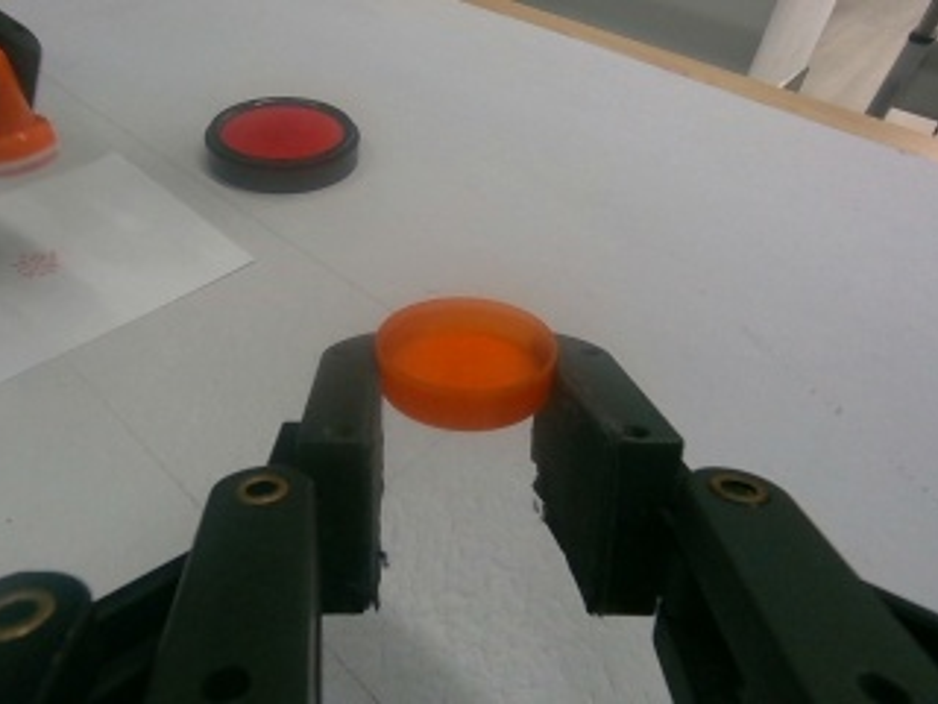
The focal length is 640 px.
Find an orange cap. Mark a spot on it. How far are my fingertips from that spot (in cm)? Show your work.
Where the fingertips would meet: at (454, 388), depth ≈ 11.2 cm
Orange cap: at (19, 148), depth ≈ 19.1 cm
Ahead = object depth − fingertip depth = 19.1 − 11.2 = 7.9 cm
Right of the fingertips ≈ -12.5 cm
Down from the fingertips ≈ -6.8 cm
Distance = √(ahead² + right² + down²) = √(7.9² + (-12.5)² + (-6.8)²) = 16.3 cm
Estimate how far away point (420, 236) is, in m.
0.256
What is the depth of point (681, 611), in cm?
6.8
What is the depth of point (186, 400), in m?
0.189
